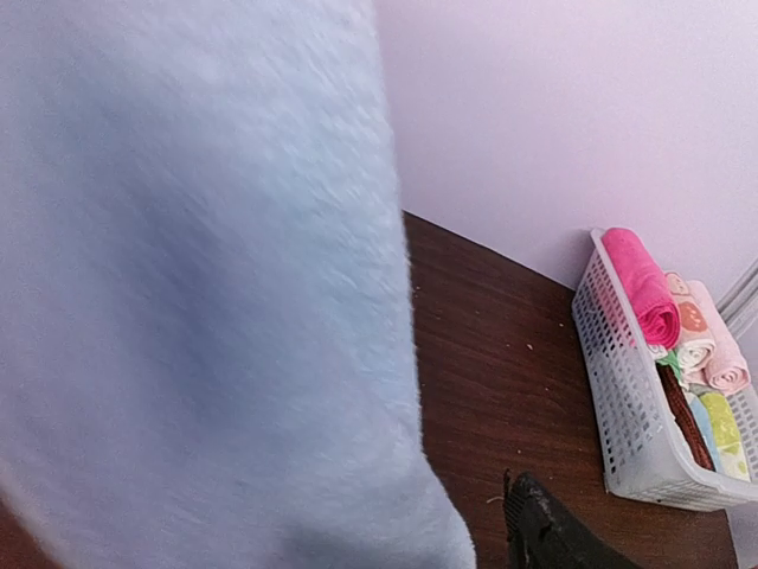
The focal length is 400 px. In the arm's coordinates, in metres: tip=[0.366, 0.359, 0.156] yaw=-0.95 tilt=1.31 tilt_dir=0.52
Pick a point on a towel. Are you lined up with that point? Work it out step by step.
Towel: pixel (643, 279)
Spot straight below the gripper: below the picture
Error right in the picture ≈ 0.294 m
Error up in the picture ≈ 0.240 m
Picture right, in the arm's axes = (cos(yaw), sin(yaw)) = (cos(-0.95), sin(-0.95)) = (0.582, -0.813)
Picture up, in the arm's axes = (-sin(yaw), cos(yaw)) = (0.813, 0.582)
Move = error right * picture right + error up * picture up = 0.294 * (0.582, -0.813) + 0.240 * (0.813, 0.582) = (0.366, -0.099) m
Target = tip + move = (0.366, 0.359) + (0.366, -0.099) = (0.732, 0.260) m
Length of the move = sqrt(0.366^2 + (-0.099)^2) = 0.379 m
Lined up (within 0.02 m)? 0.379 >= 0.02, so no
